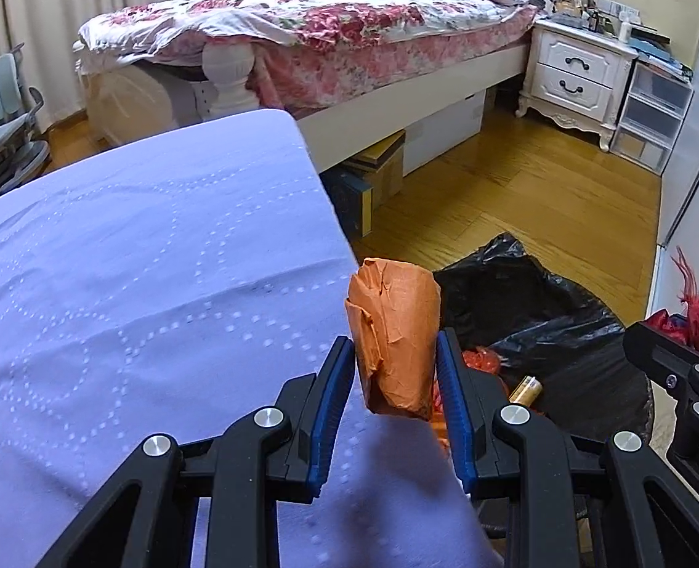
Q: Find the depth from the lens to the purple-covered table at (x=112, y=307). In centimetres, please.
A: approximately 19.2 centimetres
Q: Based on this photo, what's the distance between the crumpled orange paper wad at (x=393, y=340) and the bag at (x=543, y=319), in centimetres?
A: approximately 32.4 centimetres
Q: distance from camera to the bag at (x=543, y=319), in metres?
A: approximately 0.369 metres
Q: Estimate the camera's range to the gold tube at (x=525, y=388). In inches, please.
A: approximately 13.3 inches
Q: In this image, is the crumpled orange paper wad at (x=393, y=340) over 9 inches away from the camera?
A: nope
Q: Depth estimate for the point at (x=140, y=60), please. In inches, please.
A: approximately 30.2 inches
